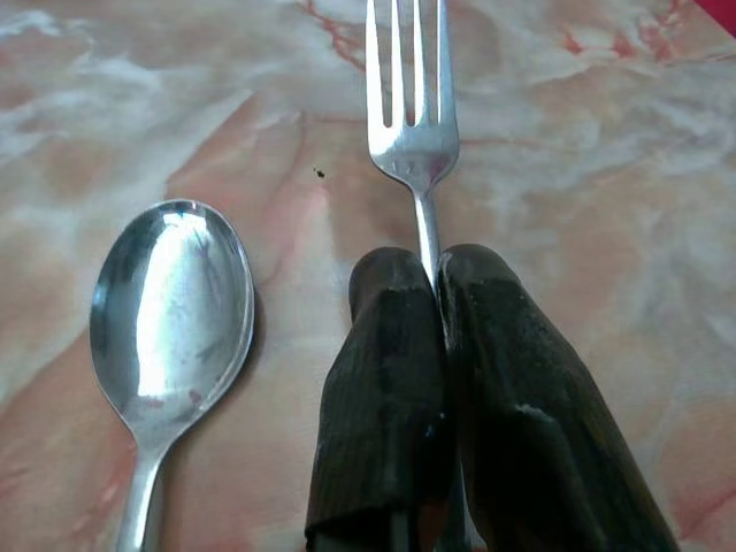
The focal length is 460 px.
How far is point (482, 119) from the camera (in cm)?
17.1
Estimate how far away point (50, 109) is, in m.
0.168
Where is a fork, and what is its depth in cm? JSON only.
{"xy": [414, 150], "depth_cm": 14.3}
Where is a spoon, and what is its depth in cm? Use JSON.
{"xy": [170, 317], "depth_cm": 12.2}
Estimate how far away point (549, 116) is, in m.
0.175
